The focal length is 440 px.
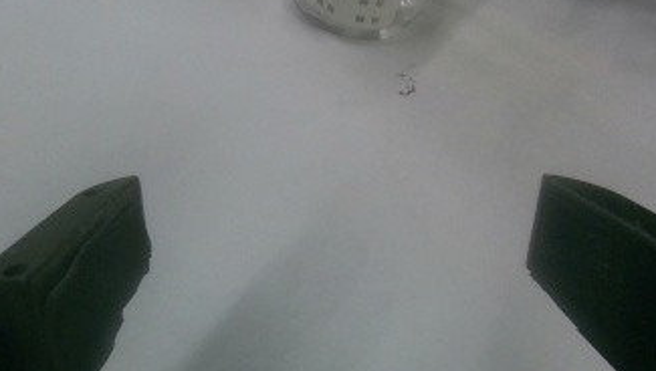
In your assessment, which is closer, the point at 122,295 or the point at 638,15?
the point at 122,295

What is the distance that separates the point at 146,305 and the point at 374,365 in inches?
3.07

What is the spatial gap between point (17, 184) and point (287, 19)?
0.564 feet

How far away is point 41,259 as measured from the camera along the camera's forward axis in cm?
5.9

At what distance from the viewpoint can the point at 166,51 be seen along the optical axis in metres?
0.223

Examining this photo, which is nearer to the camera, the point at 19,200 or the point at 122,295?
the point at 122,295

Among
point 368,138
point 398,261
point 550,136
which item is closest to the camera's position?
point 398,261

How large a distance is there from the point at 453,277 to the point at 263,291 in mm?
73

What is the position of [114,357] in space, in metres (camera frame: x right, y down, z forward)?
(-0.066, 0.053, 0.131)

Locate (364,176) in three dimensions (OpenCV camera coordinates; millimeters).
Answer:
(16, -4, 195)

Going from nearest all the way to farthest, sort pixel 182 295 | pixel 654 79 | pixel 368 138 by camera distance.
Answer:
1. pixel 182 295
2. pixel 368 138
3. pixel 654 79

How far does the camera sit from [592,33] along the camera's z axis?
315 mm

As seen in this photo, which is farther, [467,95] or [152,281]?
[467,95]

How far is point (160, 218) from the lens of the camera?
0.536 feet

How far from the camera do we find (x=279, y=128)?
0.204 meters

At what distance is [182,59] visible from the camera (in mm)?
221

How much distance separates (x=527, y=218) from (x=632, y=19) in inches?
9.56

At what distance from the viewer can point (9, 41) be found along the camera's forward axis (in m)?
0.207

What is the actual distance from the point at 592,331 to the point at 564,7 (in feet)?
1.065

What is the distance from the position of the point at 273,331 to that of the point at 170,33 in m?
0.173

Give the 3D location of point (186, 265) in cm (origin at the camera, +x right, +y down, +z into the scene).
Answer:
(-5.1, 2.9, 15.4)

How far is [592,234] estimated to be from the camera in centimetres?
8.0

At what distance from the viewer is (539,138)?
23.4 centimetres
